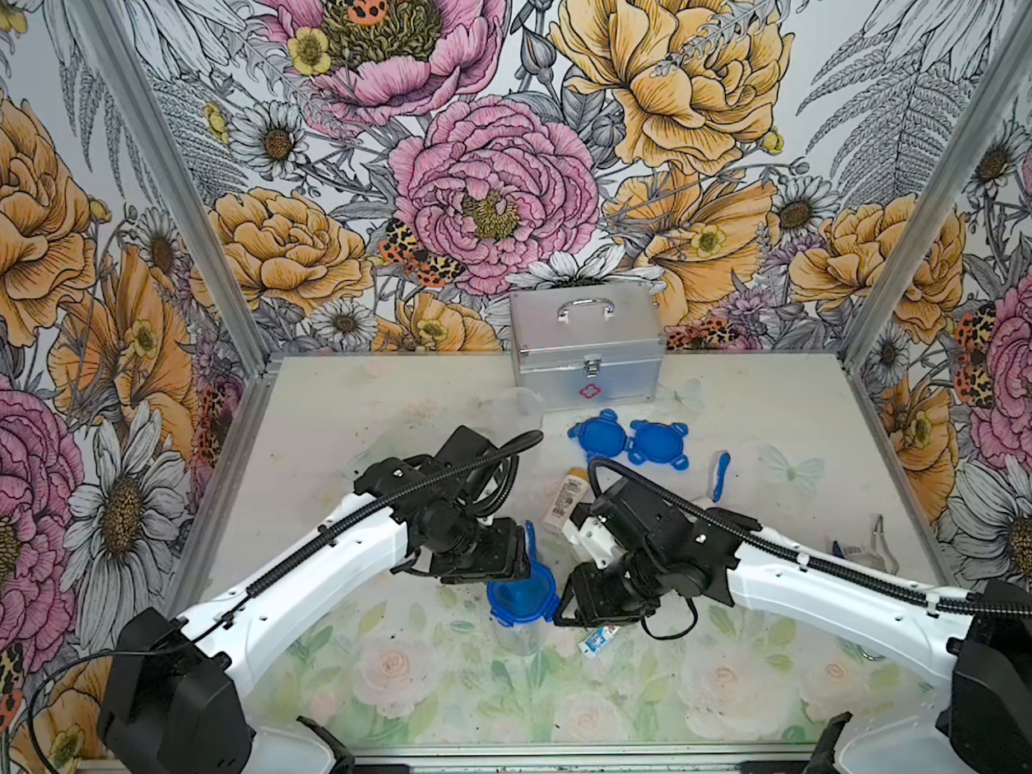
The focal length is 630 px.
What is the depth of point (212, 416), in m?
1.115
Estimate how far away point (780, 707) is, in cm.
82.2
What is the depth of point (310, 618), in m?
0.490
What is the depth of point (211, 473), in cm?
111.3
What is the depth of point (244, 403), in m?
1.227
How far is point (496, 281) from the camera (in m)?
1.143
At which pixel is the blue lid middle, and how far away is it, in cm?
(653, 441), 110.1 cm
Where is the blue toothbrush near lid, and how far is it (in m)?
(723, 461), 1.074 m
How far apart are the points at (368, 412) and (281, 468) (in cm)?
18.1
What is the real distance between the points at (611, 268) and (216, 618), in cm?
87.4
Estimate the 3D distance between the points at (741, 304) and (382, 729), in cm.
93.7
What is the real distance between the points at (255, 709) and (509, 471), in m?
0.493
